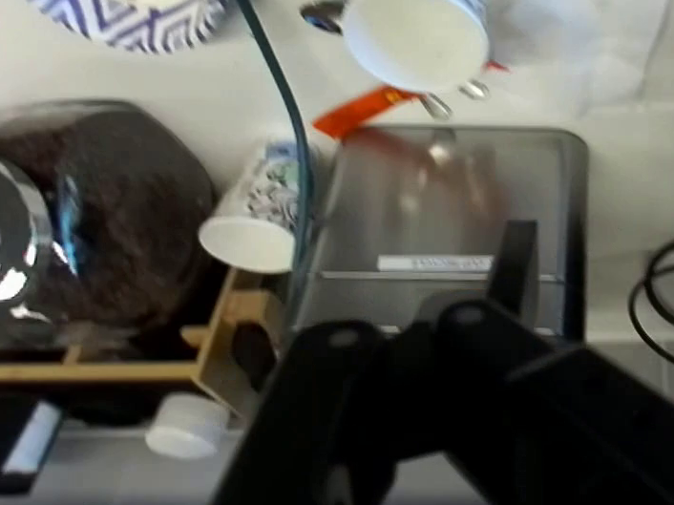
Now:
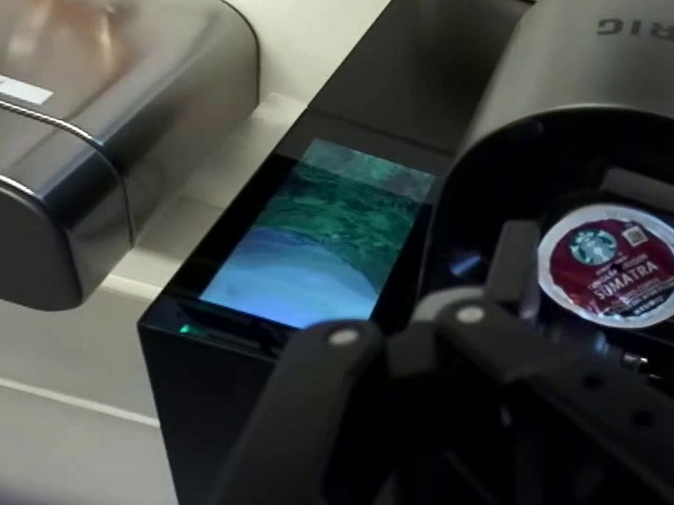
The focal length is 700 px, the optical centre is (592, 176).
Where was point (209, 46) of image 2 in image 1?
[573, 174]
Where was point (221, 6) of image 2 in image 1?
[559, 134]
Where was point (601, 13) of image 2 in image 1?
out of view
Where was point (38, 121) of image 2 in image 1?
hidden
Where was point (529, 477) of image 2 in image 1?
on the gripper
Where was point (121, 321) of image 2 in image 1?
hidden
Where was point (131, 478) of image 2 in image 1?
hidden
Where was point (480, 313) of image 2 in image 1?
on the gripper
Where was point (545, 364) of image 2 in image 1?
on the gripper
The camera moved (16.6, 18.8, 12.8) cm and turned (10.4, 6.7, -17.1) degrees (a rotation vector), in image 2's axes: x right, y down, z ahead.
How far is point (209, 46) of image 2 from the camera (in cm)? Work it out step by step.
Same point in image 1: (573, 174)
Lens distortion: small
Without the rotation = (573, 174) rotated by (-10.4, -6.7, 17.1) degrees = (473, 283)
Parallax in x = 473 - 209 = 264 px
Pixels from centre = 473 - 592 = -119 px
Depth = (focal length * move right - pixels from centre * move ahead) / parallax = (700 * 16.6 - (-119) * 12.8) / 264 = (11620 - (-1523.2)) / 264 = 13143.2 / 264 = 49.8 cm
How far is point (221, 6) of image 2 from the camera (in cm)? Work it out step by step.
Same point in image 1: (559, 134)
Lens distortion: small
Without the rotation = (559, 134) rotated by (-10.4, -6.7, 17.1) degrees = (472, 240)
Parallax in x = 472 - 221 = 251 px
Pixels from centre = 472 - 592 = -120 px
Depth = (focal length * move right - pixels from centre * move ahead) / parallax = (700 * 16.6 - (-120) * 12.8) / 251 = (11620 - (-1536)) / 251 = 13156 / 251 = 52.4 cm
